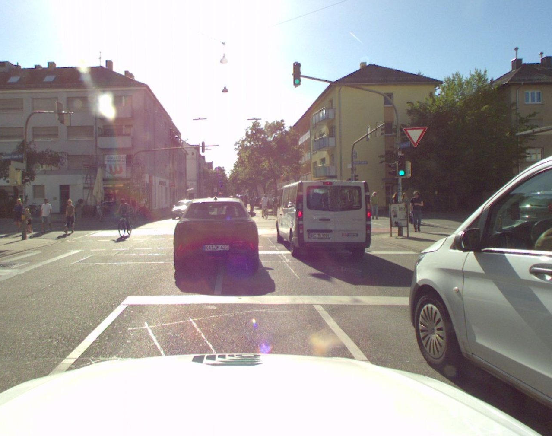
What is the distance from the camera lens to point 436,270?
3997mm

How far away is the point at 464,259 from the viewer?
3589 mm

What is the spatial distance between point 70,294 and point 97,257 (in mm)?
4398

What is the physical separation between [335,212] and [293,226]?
1.11m

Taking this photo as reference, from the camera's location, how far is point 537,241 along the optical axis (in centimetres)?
312

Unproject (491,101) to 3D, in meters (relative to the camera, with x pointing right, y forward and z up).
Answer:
(19.67, 41.79, 10.85)

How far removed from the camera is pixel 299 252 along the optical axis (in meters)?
10.9

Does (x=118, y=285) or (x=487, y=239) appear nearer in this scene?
(x=487, y=239)

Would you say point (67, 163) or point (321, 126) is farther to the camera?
point (321, 126)

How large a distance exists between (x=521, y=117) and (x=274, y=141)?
24599 mm

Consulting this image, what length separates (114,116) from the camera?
37.1 m

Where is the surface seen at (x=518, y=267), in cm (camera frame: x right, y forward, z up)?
(154, 300, -31)

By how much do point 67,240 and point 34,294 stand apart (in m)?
10.3

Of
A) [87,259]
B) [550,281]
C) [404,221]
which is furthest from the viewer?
[404,221]

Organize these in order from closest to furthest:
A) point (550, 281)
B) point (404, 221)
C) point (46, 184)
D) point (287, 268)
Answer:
point (550, 281)
point (287, 268)
point (404, 221)
point (46, 184)

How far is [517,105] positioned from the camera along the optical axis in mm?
42856

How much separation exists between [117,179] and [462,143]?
97.1 ft

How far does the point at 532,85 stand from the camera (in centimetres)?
4311

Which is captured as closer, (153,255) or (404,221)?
(153,255)

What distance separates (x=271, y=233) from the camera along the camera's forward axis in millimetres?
17587

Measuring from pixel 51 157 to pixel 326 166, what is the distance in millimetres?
25032

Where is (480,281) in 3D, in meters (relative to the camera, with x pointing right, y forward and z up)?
(1.47, 3.36, -0.45)

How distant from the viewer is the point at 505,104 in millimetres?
43405
